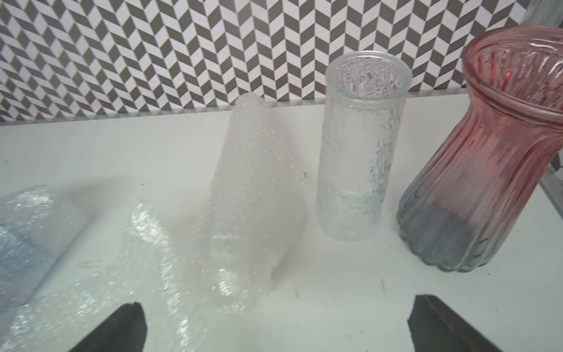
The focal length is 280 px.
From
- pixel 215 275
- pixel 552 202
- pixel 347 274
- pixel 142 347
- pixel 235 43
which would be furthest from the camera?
pixel 235 43

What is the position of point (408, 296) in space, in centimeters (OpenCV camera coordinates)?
(12.8, 11.5, 31.7)

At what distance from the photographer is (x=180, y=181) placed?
41.4cm

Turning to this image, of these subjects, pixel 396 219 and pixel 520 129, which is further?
pixel 396 219

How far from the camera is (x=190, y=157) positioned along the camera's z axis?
1.472 feet

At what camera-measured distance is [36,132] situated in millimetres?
510

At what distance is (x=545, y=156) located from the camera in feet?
0.691

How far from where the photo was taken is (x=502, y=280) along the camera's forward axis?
330mm

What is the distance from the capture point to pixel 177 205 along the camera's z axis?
386mm

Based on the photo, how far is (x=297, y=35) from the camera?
462 millimetres

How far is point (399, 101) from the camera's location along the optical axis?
0.226 meters

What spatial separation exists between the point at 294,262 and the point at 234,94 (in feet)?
1.088

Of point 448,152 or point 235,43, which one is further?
point 235,43

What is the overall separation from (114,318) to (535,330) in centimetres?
37.4

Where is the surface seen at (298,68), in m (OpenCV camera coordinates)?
(0.029, -0.186, 0.504)

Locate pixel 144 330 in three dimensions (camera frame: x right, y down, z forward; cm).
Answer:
(-4.9, 5.1, 9.7)

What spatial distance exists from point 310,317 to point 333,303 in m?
0.029

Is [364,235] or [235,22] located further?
[235,22]

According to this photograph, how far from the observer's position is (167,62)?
1.571 ft

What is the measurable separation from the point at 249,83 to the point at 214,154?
0.511ft

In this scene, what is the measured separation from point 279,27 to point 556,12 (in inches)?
15.61

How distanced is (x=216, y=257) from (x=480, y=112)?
234 mm

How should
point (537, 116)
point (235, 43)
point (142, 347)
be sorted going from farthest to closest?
point (235, 43) → point (537, 116) → point (142, 347)
